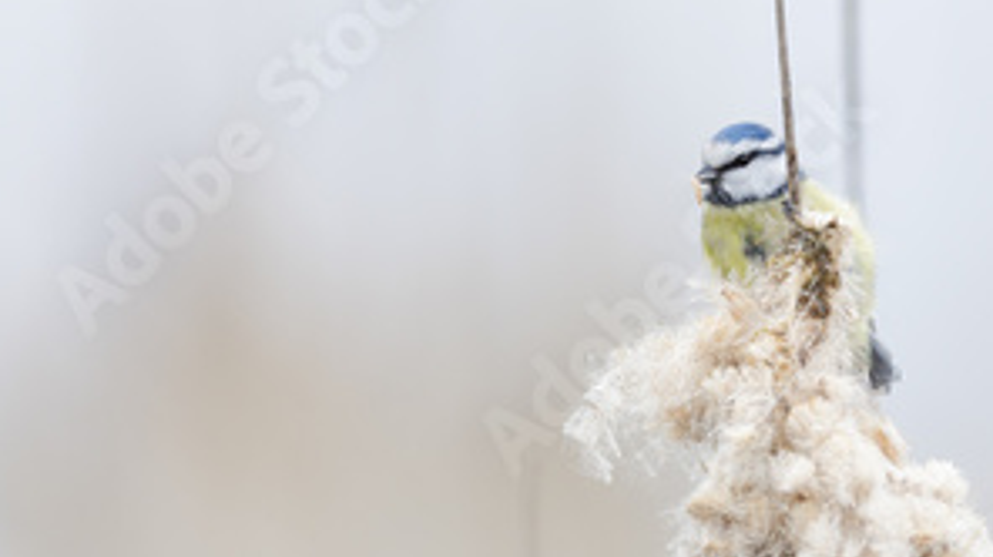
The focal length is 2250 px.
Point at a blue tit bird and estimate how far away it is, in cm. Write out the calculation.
Location: (766, 223)
Edge pixels: (706, 145), (897, 377)
Size in the image = √((897 - 706)² + (377 - 145)²) = 301 px
Real size ≈ 9.0 cm
Depth = focal length · real size / size in the image = 2250 · 9.0 / 301 = 67.3 cm
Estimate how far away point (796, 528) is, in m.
0.572
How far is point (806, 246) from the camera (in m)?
0.603
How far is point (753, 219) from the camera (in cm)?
67.2
